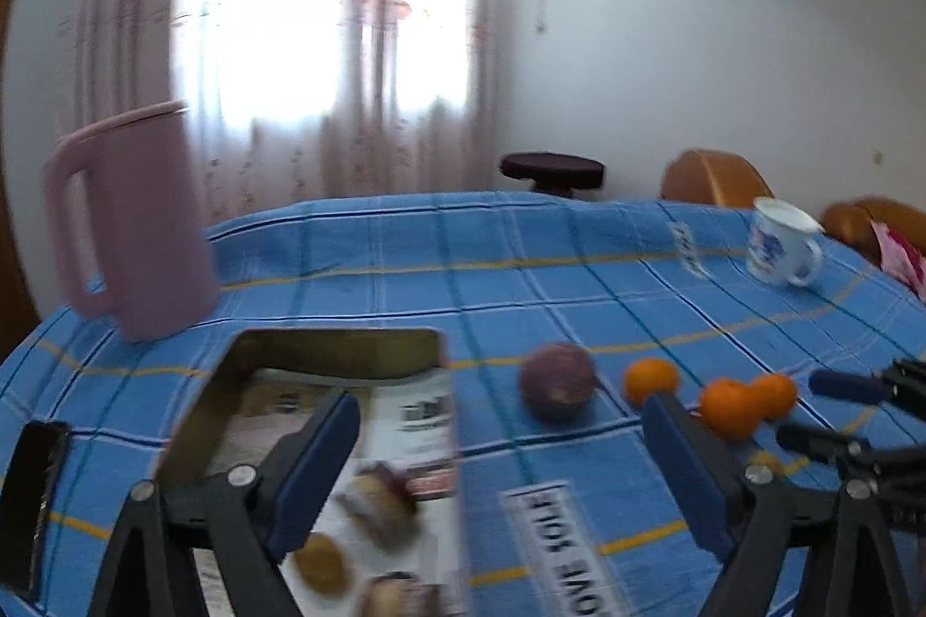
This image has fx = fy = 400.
Seen from the camera, the mug at [784, 254] lies at a depth of 412 mm.
The width of the purple fruit at [558, 374] is 46 mm.
The depth of the purple fruit at [558, 374] is 222 mm.
In the real scene, the purple fruit at [558, 374] and the mug at [784, 254] are separated by 397 mm, point to point.
